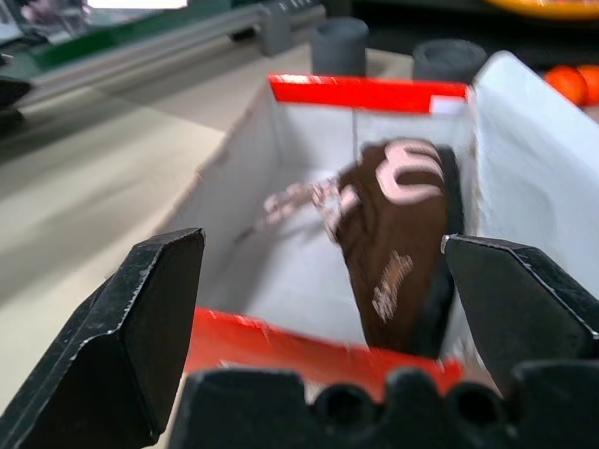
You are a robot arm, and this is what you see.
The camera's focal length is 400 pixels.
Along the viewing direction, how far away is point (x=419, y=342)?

0.183 metres

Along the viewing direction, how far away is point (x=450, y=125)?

0.271 metres

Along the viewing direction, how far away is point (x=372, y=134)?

0.296 metres

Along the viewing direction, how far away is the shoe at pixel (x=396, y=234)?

0.212 metres

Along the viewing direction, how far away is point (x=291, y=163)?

0.336 metres

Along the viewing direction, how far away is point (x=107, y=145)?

0.440 metres

